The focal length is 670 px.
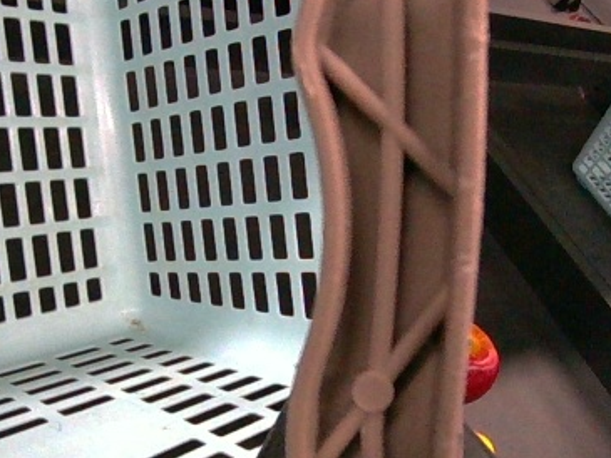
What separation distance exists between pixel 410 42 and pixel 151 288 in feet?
0.964

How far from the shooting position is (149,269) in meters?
0.340

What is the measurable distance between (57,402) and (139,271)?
0.085 metres

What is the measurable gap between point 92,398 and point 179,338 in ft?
0.209

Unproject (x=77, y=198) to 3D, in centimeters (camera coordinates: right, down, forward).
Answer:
(-11.3, -1.5, 32.9)

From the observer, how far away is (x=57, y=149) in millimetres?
323

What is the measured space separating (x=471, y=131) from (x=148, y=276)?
0.296 metres

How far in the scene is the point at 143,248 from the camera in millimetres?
337

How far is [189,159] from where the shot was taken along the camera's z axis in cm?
31.2

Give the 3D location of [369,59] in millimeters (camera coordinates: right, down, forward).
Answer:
(7, -18, 70)

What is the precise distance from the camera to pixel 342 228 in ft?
0.226

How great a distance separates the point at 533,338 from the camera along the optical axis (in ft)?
2.662

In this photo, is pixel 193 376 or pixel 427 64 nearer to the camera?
pixel 427 64

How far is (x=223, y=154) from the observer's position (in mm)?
295

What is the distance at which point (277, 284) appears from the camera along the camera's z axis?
0.956 ft

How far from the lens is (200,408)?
276 mm

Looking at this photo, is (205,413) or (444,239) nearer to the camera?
(444,239)

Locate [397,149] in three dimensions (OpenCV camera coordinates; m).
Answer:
(0.009, -0.008, 0.068)

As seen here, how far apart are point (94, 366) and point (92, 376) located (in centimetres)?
1.4

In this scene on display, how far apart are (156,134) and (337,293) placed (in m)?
0.278

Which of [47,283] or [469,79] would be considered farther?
[47,283]
